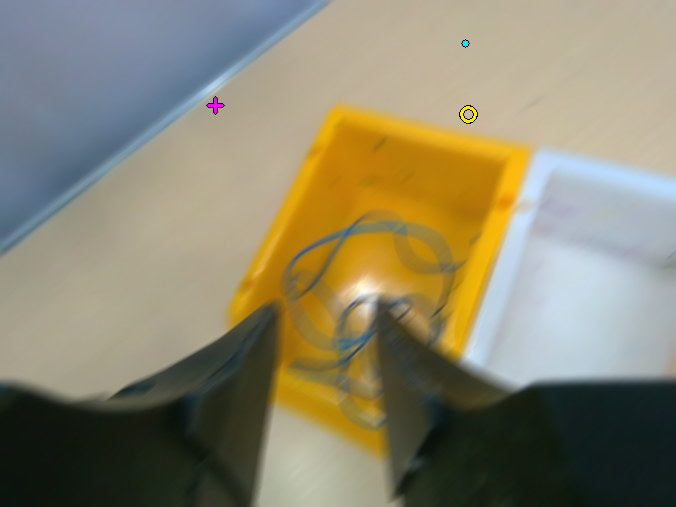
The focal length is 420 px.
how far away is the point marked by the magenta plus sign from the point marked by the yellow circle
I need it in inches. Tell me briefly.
I'd say 8.9 inches.
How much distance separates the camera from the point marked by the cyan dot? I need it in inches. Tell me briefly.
Around 13.5 inches.
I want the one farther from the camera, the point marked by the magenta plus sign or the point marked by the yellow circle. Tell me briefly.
The point marked by the magenta plus sign sits farther back.
